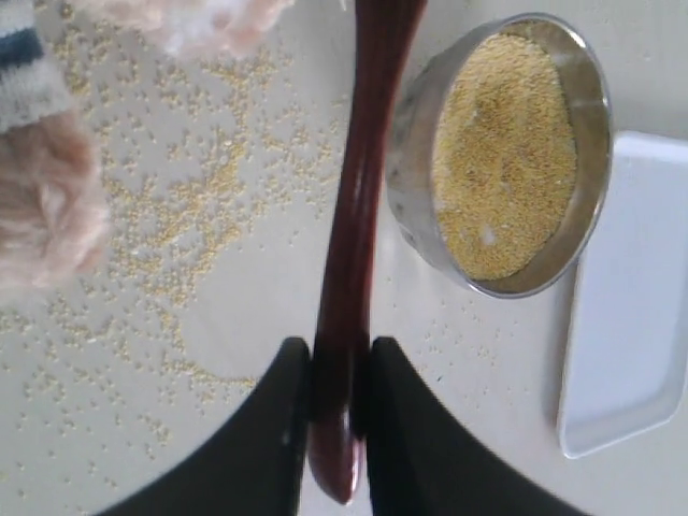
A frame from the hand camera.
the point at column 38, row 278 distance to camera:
13.9 cm.
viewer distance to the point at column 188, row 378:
25.6 cm.
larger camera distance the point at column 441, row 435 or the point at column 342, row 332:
The point at column 342, row 332.
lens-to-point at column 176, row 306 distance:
24.7 cm.
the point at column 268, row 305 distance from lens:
27.2 cm.
